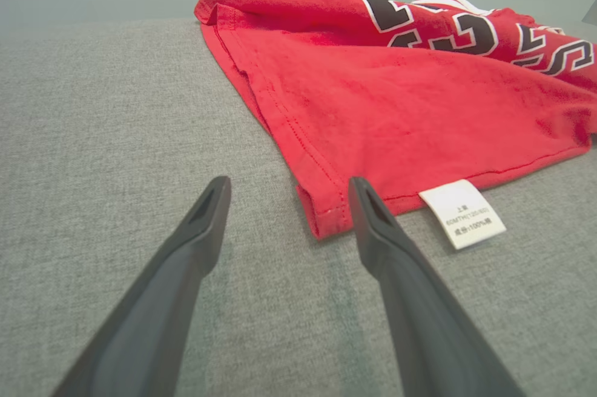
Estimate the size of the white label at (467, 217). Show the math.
Actual span ~ 3.0 cm
Endpoints: (444, 184), (482, 240)
Span in the image = sqrt((482 - 444)**2 + (240 - 184)**2) = 68 px
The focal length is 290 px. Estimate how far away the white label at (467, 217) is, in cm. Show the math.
Depth = focal length * actual span / span in the image = 290 * 3.0 / 68 = 12.8 cm
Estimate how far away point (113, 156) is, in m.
0.154
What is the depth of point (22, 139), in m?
0.158
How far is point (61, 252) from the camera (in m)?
0.118
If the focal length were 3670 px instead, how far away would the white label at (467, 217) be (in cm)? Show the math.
Depth = focal length * actual span / span in the image = 3670 * 3.0 / 68 = 161.9 cm
